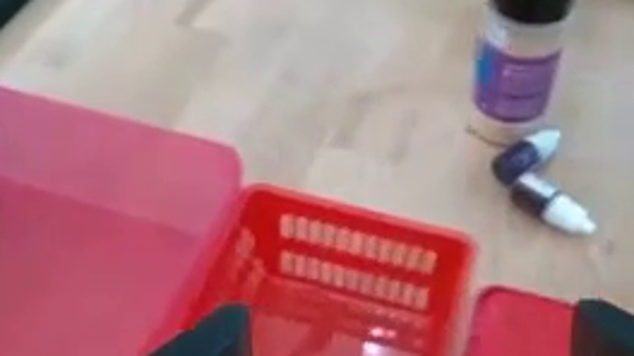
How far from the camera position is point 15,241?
426 mm

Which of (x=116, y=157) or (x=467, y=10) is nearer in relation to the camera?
(x=116, y=157)

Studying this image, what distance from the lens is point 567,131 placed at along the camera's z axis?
18.78 inches

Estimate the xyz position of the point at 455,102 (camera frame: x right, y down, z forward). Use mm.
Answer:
(88, -48, 496)

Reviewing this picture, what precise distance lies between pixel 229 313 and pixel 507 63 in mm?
348

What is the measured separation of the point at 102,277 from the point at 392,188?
16.8 centimetres

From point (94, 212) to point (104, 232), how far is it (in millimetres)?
16

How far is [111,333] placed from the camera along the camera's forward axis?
38.8 centimetres

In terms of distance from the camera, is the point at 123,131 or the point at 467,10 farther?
the point at 467,10

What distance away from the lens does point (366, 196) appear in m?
0.45

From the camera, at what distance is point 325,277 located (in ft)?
1.28

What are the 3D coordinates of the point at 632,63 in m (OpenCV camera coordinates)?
(0.212, -0.076, 0.517)

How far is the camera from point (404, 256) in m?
0.36

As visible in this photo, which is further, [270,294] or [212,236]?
[270,294]

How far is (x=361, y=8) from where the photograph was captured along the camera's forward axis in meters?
0.56

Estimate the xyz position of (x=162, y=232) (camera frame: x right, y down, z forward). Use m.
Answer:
(-0.085, 0.030, 0.430)

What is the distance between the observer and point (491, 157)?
1.519 feet

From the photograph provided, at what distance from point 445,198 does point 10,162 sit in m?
0.25

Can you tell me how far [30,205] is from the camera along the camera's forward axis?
0.44m

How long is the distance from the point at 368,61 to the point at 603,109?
6.09 inches

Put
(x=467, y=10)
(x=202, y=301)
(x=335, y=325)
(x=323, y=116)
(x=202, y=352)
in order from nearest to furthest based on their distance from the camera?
(x=202, y=352) → (x=202, y=301) → (x=335, y=325) → (x=323, y=116) → (x=467, y=10)

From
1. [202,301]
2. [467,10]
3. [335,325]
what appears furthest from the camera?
[467,10]

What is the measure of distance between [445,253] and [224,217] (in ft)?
0.34
